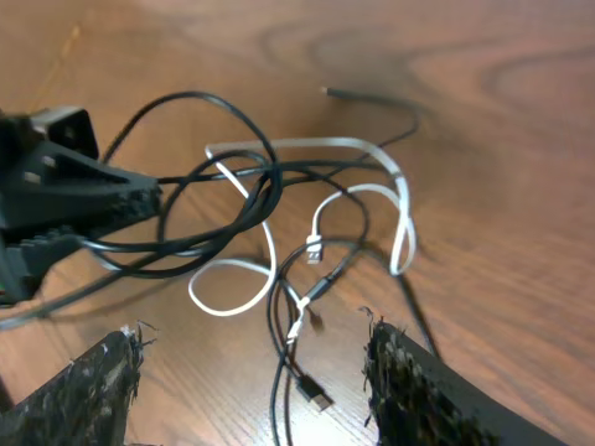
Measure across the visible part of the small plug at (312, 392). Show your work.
Physical size ≈ 3.3 cm
Edges: (299, 379), (327, 407)
Size in the image = √((327 − 299)² + (407 − 379)²) = 40 px
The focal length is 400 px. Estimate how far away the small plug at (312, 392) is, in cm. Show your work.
Distance from the camera = focal length × physical size / size in the image = 400 × 3.3 / 40 = 33.0 cm
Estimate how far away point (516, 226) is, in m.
0.316
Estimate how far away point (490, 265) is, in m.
0.318
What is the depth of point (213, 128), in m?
0.539
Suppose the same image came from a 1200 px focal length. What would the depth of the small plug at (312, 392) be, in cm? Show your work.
Distance from the camera = focal length × physical size / size in the image = 1200 × 3.3 / 40 = 99.0 cm
